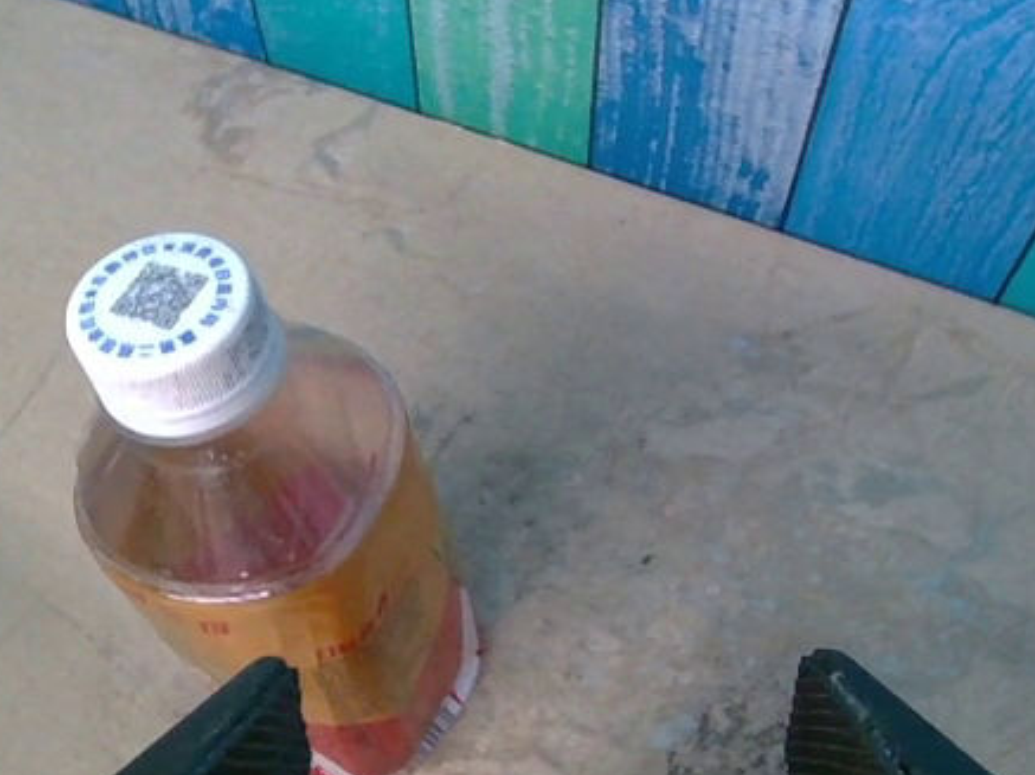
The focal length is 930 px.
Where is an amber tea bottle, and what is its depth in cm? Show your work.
Location: (273, 558)
Endpoints: (155, 624), (387, 371)
Span in pixels = √((387 − 155)² + (624 − 371)²) = 343 px
Real span ≈ 6.5 cm
Distance = focal length × real span ÷ span in pixels = 930 × 6.5 ÷ 343 = 17.6 cm
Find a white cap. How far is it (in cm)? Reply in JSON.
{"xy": [171, 328], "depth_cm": 14.1}
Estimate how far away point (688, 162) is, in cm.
41.4
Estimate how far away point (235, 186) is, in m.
0.42
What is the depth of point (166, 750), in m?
0.07
